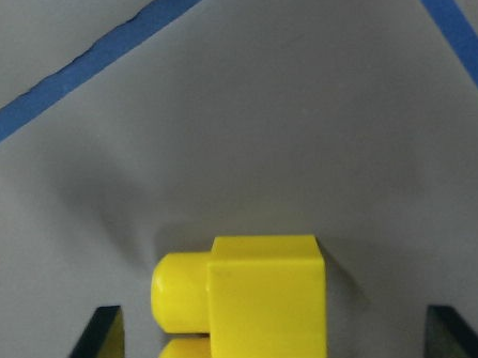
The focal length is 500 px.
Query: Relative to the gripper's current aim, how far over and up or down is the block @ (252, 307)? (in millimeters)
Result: 8 left, 3 up
